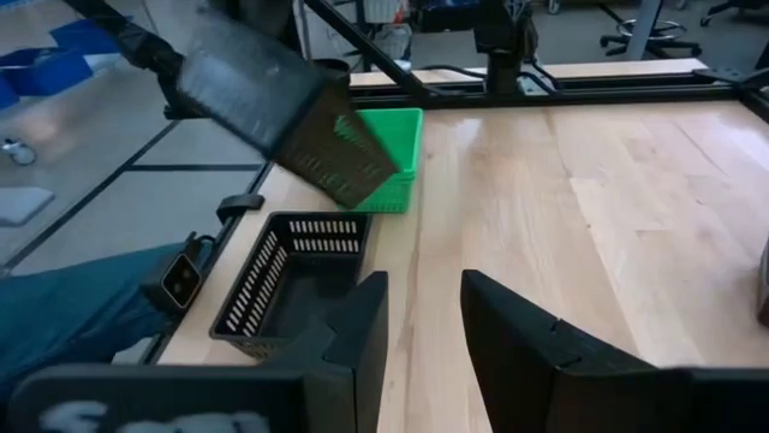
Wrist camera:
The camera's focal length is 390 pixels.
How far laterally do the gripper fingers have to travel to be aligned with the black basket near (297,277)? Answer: 10.5 centimeters left to line up with the black basket near (297,277).
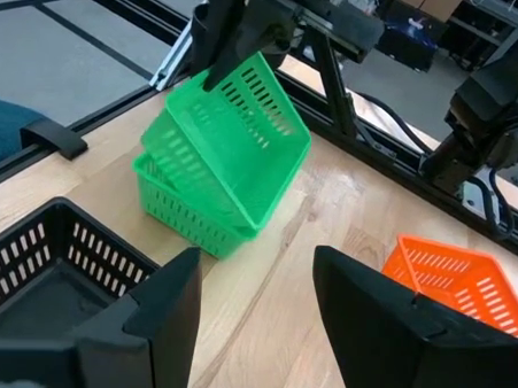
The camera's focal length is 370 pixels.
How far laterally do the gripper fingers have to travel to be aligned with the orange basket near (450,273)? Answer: 21.3 centimeters right to line up with the orange basket near (450,273).
